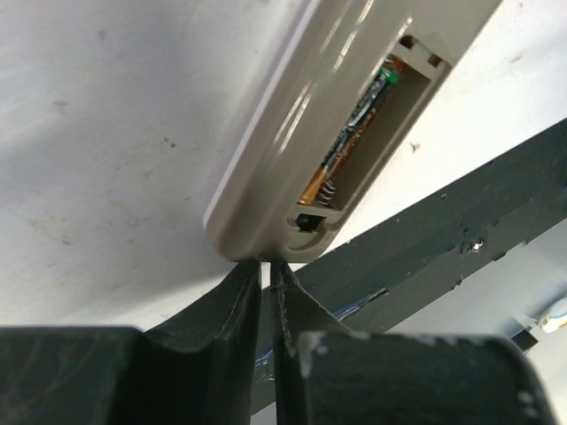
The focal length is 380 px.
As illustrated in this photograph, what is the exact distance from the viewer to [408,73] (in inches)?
3.96

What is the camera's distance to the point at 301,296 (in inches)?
3.89

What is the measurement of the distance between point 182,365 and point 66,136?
67 mm

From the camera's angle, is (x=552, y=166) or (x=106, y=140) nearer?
(x=106, y=140)

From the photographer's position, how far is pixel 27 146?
0.275 feet

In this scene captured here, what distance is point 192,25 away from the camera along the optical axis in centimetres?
8.5

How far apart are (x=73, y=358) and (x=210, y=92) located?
0.078m

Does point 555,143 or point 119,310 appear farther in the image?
point 555,143

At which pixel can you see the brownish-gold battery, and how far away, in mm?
[352,133], 104 mm

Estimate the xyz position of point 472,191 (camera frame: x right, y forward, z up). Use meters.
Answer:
(0.101, 0.206, 0.011)

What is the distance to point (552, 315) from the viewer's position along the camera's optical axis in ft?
1.878

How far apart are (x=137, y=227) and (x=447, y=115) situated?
0.400 feet

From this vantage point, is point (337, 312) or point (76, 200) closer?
point (76, 200)

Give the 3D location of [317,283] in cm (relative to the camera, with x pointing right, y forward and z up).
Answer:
(1.7, 18.8, -3.5)

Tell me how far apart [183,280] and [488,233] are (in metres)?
0.205

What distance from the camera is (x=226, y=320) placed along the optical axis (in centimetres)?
8.2

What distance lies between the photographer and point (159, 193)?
109 mm

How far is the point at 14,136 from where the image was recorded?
8.1cm
